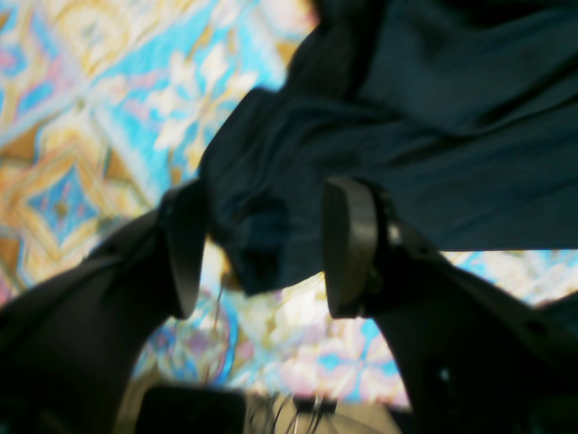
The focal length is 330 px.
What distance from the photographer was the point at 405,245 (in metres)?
0.082

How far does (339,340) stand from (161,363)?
0.107 metres

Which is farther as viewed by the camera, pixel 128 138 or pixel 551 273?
pixel 551 273

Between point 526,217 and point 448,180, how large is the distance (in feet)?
0.204

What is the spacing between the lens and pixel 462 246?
20.9cm

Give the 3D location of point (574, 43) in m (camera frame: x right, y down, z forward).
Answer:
(0.174, -0.106, 0.204)

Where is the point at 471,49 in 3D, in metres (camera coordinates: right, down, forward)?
(0.109, -0.100, 0.200)

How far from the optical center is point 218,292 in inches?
7.38

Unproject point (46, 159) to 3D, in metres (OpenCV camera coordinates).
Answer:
(-0.127, -0.030, 0.166)

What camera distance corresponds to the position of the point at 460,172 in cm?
19.9

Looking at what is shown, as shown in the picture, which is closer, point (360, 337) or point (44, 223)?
point (44, 223)

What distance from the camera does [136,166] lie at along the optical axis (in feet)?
0.570

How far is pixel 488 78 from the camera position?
0.203 m

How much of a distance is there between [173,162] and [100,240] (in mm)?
58

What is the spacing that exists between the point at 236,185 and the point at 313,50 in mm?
86

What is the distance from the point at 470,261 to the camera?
0.211 metres

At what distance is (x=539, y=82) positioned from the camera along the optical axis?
8.03 inches

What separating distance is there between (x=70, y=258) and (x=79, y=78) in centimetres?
9.5

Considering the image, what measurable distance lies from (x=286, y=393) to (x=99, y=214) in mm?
151

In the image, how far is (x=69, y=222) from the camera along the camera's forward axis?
6.69 inches

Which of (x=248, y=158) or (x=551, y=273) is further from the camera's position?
(x=551, y=273)
